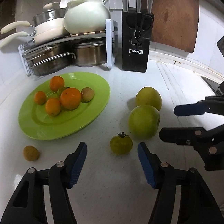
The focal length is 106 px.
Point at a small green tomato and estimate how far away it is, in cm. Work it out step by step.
Position in the image: (121, 144)
Endpoints: (115, 136), (127, 153)
Span in pixels = √((127 − 115)² + (153 − 136)²) = 21 px
Physical span ≈ 2.8 cm
Distance = focal length × physical span / span in pixels = 106 × 2.8 / 21 = 14.1 cm
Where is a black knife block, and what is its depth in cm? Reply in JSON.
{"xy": [135, 44], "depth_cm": 26.0}
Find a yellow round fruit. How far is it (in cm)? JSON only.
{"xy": [149, 99], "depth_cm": 16.2}
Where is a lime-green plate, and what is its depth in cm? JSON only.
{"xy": [96, 89], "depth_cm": 22.7}
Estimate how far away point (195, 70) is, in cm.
38.5
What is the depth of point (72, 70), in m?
0.345
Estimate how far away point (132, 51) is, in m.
0.275
